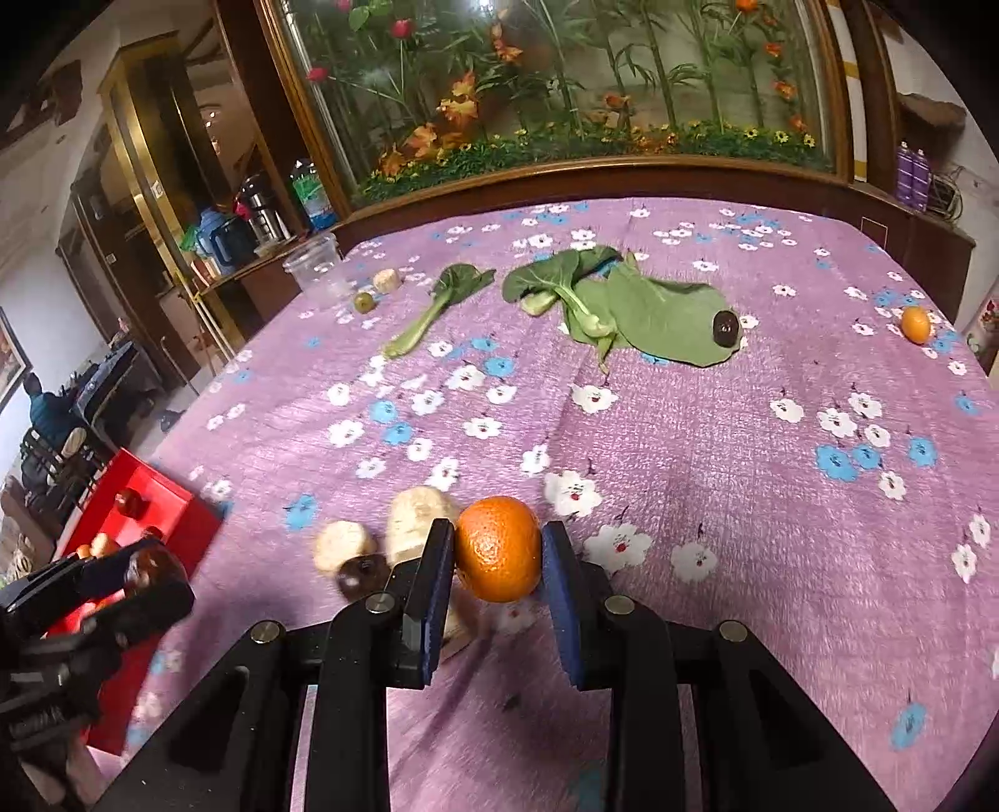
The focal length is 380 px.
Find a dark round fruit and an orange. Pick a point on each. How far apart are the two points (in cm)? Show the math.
Dark round fruit: at (359, 572), depth ≈ 14.6 cm
Orange: at (497, 548), depth ≈ 11.2 cm
Difference across the image ≈ 6.2 cm
Depth difference = 14.6 − 11.2 = 3.4 cm
Distance = √(difference across the image² + depth difference²) = √(6.2² + 3.4²) = 7.1 cm
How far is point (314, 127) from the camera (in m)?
0.963
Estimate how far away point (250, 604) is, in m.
0.170
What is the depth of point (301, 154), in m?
1.145
